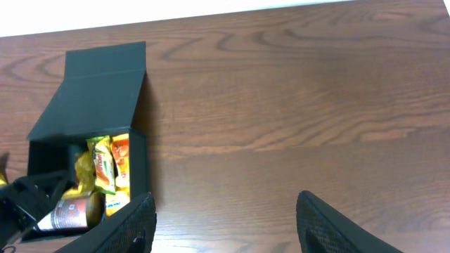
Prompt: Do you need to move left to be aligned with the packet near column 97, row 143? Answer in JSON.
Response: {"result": true}

